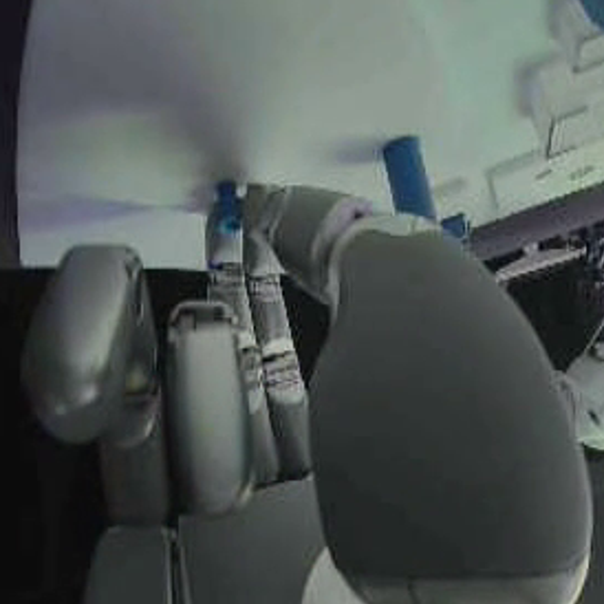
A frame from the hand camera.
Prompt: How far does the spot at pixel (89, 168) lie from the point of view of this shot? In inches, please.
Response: 3.5 in

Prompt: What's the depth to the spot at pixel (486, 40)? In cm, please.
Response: 7.2 cm

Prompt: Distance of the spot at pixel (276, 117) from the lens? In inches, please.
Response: 3.8 in

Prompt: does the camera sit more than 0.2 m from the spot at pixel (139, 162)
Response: nope

